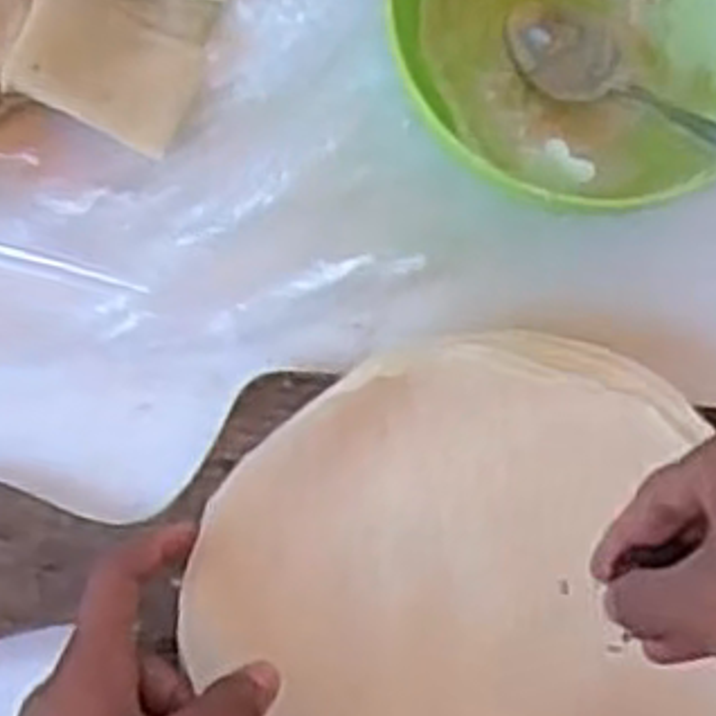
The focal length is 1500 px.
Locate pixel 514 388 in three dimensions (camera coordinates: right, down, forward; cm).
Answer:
(5.7, 1.1, 55.8)

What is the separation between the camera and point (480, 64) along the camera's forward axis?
1.947ft

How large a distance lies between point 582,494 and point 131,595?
0.169 metres

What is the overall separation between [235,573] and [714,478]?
185 mm

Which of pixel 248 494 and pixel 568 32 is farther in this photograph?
pixel 568 32

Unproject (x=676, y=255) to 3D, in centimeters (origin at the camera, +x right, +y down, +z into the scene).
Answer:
(12.5, -4.0, 60.0)

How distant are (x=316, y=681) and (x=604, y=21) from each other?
0.923 ft

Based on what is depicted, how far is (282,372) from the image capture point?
22.57 inches

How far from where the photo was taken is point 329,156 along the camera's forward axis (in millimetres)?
590

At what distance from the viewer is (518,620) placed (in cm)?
55.5

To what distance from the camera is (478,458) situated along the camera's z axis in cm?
55.8

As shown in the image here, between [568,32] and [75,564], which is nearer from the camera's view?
[75,564]

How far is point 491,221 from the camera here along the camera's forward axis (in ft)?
1.969

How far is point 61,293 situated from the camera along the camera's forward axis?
573mm

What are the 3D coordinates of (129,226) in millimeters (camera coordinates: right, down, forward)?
(-88, -51, 573)

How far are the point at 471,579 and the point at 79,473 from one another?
0.500 feet

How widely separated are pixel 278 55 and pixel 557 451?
194 millimetres

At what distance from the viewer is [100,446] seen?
568 mm

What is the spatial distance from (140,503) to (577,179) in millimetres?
199

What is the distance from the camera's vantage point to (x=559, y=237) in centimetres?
60.1
